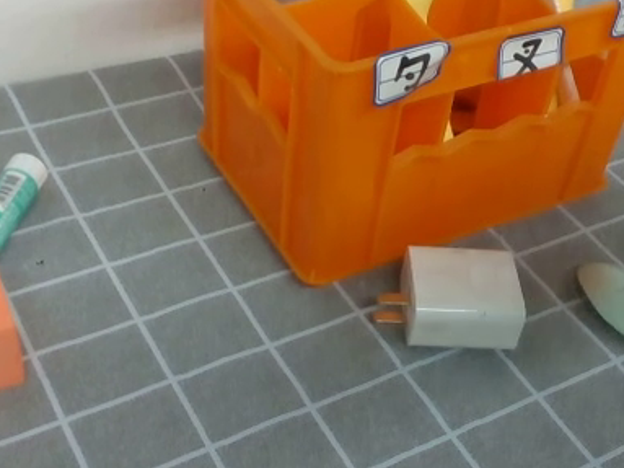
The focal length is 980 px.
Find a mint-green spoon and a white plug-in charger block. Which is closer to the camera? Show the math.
Mint-green spoon: at (616, 292), depth ≈ 51.6 cm
White plug-in charger block: at (461, 299), depth ≈ 46.5 cm
Comparison: 46.5 < 51.6
Answer: white plug-in charger block
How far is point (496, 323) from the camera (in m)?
0.463
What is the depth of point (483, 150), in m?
0.496
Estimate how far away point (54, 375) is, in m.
0.440
